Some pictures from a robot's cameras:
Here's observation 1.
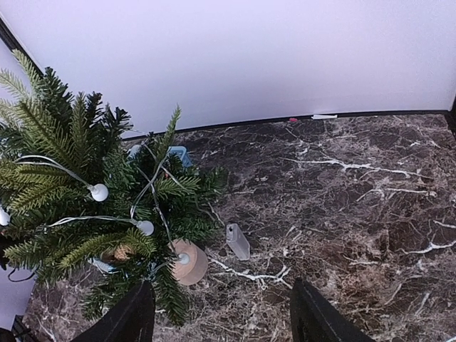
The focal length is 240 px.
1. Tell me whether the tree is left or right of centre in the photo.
Left
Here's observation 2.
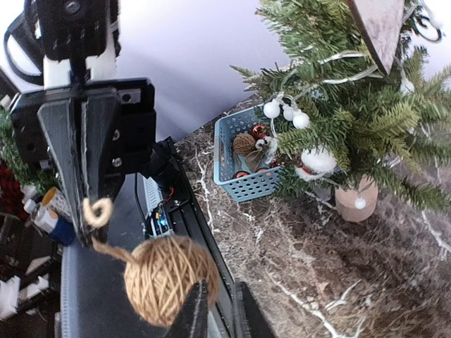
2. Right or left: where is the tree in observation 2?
Right
